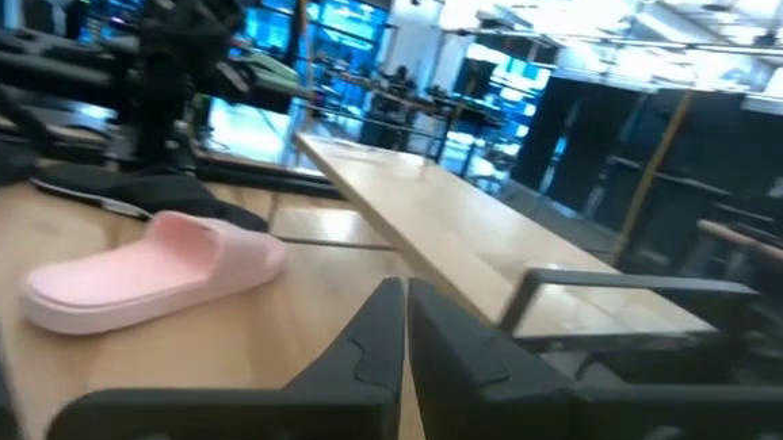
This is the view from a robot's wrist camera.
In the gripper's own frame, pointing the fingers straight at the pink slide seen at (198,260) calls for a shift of 17 cm left and 13 cm down.
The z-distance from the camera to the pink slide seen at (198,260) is 41 cm.
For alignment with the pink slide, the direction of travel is left.
